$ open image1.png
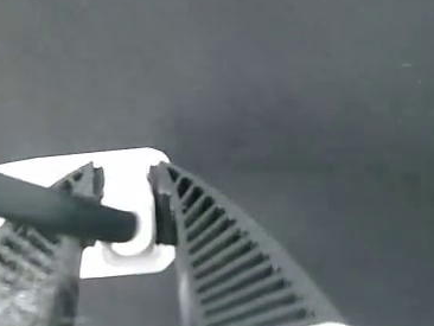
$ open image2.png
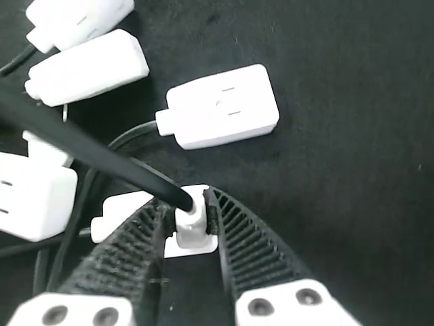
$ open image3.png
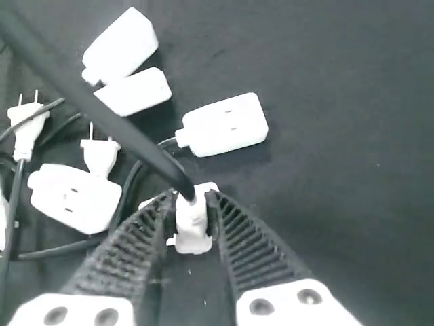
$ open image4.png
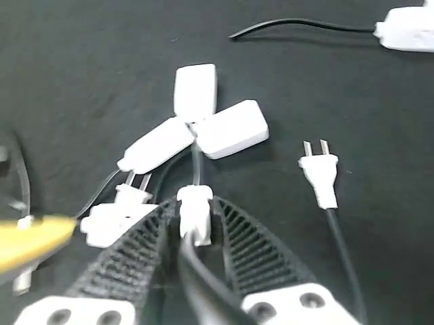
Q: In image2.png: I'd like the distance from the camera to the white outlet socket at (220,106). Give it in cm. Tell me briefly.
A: Looks like 14.1 cm.
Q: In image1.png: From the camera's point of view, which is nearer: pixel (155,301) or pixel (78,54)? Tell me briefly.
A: Pixel (155,301) is nearer.
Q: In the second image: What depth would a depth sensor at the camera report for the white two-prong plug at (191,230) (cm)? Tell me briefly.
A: 12.0 cm, roughly.
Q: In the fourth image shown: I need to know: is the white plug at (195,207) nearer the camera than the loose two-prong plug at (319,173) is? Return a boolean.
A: true
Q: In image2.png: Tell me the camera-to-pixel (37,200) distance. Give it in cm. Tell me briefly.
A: That's 12.4 cm.
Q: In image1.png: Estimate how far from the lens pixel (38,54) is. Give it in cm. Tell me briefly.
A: I'd estimate 23.9 cm.
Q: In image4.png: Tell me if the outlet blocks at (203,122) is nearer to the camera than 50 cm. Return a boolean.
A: true
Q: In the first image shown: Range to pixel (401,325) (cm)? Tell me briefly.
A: 19.7 cm or so.
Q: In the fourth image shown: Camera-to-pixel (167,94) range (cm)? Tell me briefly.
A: That's 26.9 cm.
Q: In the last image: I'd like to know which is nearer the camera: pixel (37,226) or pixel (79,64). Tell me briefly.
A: Pixel (37,226), by the look of it.
